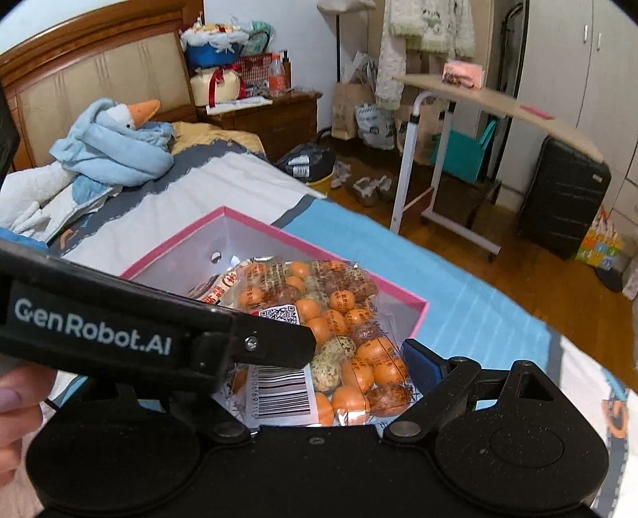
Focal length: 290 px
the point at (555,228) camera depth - 105.2 cm
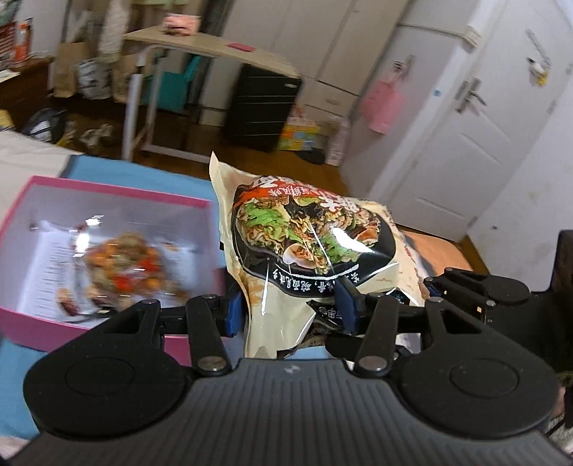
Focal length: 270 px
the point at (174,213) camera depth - 37.7 cm
